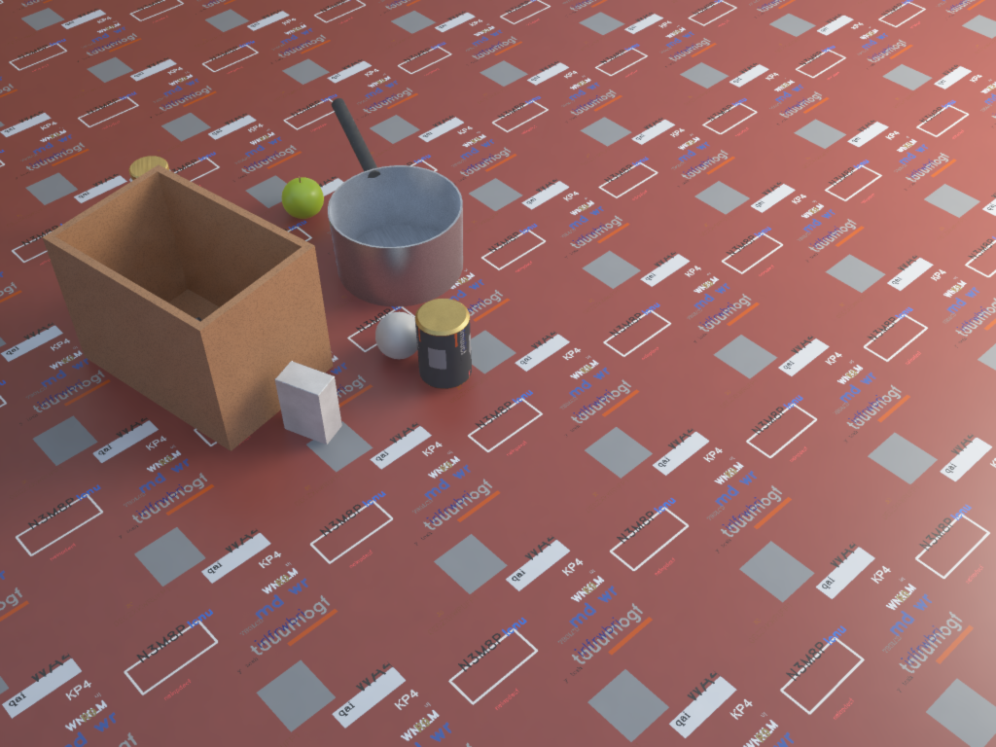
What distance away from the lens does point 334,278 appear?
6.143 ft

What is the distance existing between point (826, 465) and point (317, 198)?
89.0cm

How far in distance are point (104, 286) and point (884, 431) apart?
1.042 metres

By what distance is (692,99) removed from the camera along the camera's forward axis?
2206 millimetres

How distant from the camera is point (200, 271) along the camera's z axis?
179.6cm

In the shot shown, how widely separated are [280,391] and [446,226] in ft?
1.498

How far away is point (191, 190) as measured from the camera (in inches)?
65.89

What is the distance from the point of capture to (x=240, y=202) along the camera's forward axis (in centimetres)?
201.0

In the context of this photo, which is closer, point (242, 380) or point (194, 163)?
point (242, 380)

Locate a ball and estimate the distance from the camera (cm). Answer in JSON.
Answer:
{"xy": [397, 336], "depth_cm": 169.9}

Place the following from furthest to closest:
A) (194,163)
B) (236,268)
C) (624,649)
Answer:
1. (194,163)
2. (236,268)
3. (624,649)

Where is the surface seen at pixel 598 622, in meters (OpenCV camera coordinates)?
(0.118, 0.291, 1.433)

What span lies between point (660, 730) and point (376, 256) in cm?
78.3

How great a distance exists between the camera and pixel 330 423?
5.319ft

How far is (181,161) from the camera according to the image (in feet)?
6.866

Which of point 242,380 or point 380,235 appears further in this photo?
point 380,235

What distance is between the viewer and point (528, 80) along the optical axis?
225.9 cm

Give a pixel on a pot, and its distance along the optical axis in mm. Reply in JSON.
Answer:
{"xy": [395, 222], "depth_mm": 1951}

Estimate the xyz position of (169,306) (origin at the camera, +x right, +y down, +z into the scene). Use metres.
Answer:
(-0.403, -0.082, 1.503)
